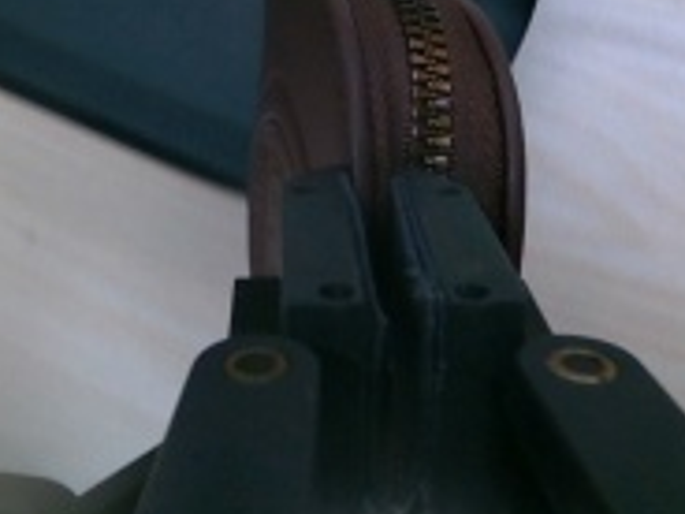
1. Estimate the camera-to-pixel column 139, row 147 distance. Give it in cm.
It's 29.2 cm away.
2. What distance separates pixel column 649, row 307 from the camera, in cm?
Close to 27.7 cm.
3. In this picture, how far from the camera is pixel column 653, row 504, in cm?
It's about 5.9 cm away.
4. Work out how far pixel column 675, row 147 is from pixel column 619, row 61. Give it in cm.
Roughly 3.3 cm.
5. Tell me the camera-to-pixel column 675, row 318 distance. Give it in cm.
I'd say 27.7 cm.
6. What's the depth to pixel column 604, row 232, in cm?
About 27.6 cm.
